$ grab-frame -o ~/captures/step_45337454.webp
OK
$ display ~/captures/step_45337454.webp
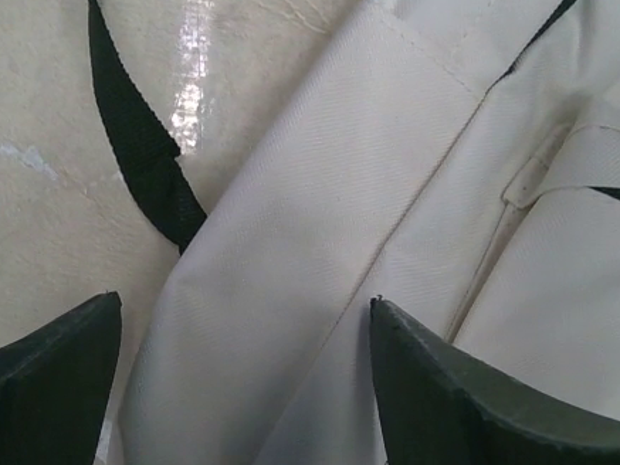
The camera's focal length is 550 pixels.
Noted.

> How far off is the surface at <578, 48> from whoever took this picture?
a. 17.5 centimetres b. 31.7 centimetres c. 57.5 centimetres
a
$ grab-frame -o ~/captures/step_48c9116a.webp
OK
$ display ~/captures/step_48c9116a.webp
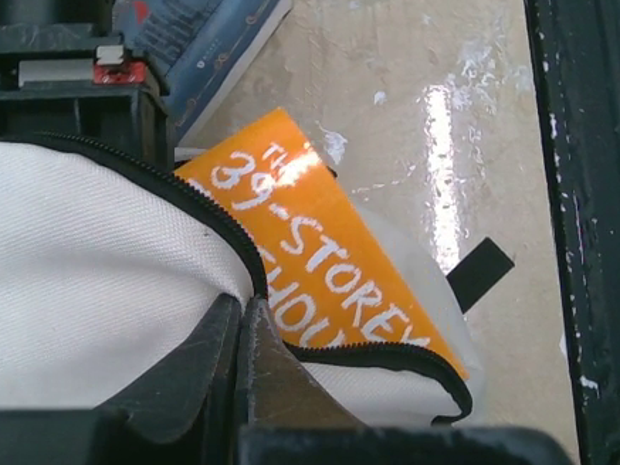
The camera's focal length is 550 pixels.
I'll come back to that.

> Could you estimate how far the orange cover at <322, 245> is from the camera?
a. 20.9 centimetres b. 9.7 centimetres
a
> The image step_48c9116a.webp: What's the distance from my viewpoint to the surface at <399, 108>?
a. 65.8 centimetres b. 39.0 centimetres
b
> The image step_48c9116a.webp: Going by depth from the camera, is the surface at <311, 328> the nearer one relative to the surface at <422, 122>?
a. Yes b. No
a
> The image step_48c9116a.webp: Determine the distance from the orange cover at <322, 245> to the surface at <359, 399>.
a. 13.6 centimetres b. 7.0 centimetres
b
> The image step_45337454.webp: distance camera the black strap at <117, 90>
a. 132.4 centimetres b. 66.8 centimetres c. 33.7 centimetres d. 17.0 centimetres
d
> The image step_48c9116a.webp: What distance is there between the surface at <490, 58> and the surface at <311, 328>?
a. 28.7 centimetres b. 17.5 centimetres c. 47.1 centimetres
a
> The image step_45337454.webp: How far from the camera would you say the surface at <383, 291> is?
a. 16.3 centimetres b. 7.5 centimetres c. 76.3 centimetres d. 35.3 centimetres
a
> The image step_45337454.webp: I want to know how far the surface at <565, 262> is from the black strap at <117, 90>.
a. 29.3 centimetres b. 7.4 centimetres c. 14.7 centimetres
c
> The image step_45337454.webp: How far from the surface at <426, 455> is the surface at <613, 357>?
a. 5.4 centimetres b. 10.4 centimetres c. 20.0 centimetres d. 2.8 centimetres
b
